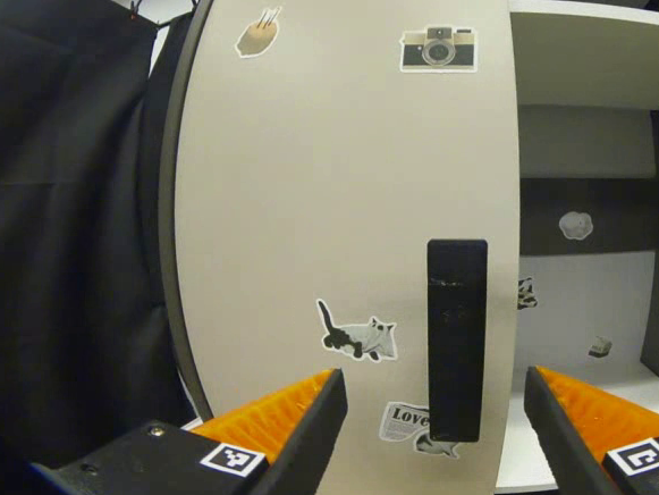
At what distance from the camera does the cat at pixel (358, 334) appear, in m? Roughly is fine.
Around 0.25 metres.

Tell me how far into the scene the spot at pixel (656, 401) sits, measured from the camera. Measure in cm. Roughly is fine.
Around 30 centimetres.

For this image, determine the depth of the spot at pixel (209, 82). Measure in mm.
Around 275 millimetres.

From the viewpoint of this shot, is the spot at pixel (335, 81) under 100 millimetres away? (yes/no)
No.

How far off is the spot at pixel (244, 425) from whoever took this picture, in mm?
Around 109 millimetres.

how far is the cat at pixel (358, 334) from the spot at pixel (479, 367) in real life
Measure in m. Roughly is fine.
Around 0.09 metres.

